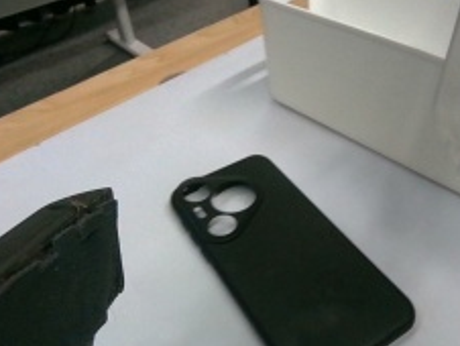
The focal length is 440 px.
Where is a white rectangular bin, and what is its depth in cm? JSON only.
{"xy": [353, 58], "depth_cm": 29.3}
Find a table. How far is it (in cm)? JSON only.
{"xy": [456, 271], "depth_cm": 26.2}
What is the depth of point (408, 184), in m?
0.314
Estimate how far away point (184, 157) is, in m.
0.337
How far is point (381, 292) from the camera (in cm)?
24.1
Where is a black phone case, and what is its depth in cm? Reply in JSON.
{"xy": [292, 267], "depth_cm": 25.3}
